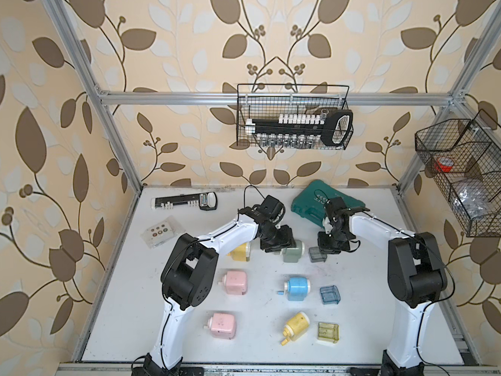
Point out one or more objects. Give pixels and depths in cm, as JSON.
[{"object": "blue pencil sharpener", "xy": [295, 288], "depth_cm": 85.0}, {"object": "blue clear sharpener tray", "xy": [330, 295], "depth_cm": 92.0}, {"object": "green pencil sharpener", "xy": [291, 255], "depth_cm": 95.6}, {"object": "clear grey sharpener tray", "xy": [316, 257], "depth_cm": 100.0}, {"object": "clear plastic bag in basket", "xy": [472, 199], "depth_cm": 71.2}, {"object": "clear bag of coins", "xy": [169, 228], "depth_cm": 105.8}]
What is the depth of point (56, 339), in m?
0.767
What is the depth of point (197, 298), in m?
0.556
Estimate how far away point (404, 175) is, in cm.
119.6
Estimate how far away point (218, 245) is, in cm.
58.5
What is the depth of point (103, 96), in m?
0.920
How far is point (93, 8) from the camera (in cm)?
76.3
